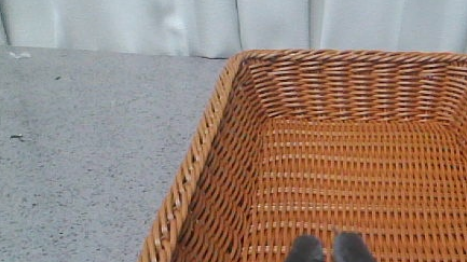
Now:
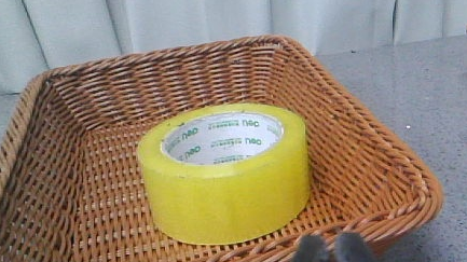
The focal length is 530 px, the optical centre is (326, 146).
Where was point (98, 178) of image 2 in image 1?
[273, 175]
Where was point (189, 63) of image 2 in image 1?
[380, 69]
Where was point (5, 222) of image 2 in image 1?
[192, 220]
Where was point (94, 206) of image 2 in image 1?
[266, 207]
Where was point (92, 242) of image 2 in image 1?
[260, 250]
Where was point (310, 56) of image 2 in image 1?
out of view
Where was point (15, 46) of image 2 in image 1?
[217, 14]
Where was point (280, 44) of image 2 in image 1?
out of view
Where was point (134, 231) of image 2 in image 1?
hidden
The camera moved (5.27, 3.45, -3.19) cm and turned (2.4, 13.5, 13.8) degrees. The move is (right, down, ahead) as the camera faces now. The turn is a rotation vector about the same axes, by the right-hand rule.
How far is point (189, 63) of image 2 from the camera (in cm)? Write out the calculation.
Same point in image 1: (380, 69)
Lens distortion: small
Without the rotation = (380, 69) rotated by (-2.4, -13.5, -13.8) degrees = (238, 95)
Disparity in x = 238 - 189 = 49 px
Pixels from centre = 238 - 326 = -88 px
Depth = (focal length · move right - pixels from centre · move ahead) / disparity = (530 · 5.27 - (-88) · (-3.19)) / 49 = (2793.1 - 280.72) / 49 = 2512.38 / 49 = 51.3 cm
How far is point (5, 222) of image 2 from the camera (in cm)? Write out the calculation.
Same point in image 1: (192, 220)
Lens distortion: small
Without the rotation = (192, 220) rotated by (-2.4, -13.5, -13.8) degrees = (75, 299)
Disparity in y = 299 - 222 = 77 px
Pixels from centre = 299 - 146 = 153 px
Depth = (focal length · move down - pixels from centre · move ahead) / disparity = (530 · 3.45 - 153 · (-3.19)) / 77 = (1828.5 - (-488.07)) / 77 = 2316.57 / 77 = 30.1 cm
